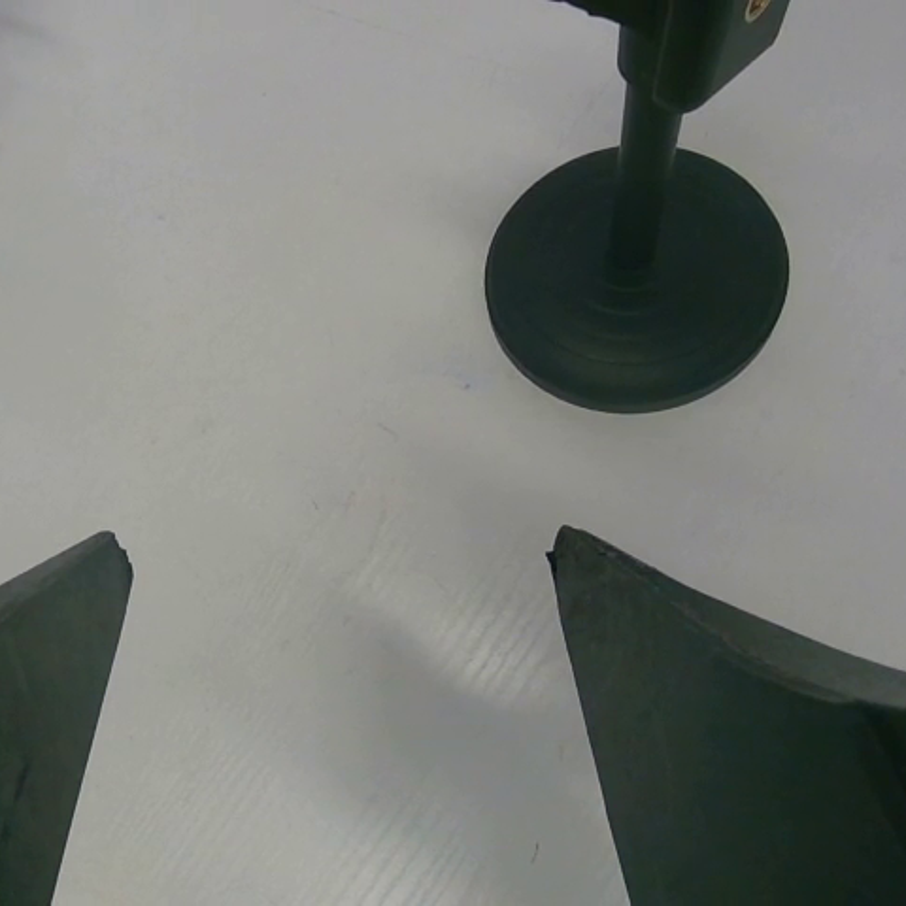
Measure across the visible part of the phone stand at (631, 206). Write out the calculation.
Actual size ≈ 9.5 cm
Edges: (516, 206), (767, 206)
Size in the image = 767 - 516 = 251 px
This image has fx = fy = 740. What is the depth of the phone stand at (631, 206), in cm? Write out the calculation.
Depth = focal length · actual size / size in the image = 740 · 9.5 / 251 = 28.0 cm
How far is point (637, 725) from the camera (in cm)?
10.8
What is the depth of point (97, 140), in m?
0.403
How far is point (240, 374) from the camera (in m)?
0.333
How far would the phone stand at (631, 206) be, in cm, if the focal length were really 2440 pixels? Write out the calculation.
Depth = focal length · actual size / size in the image = 2440 · 9.5 / 251 = 92.4 cm
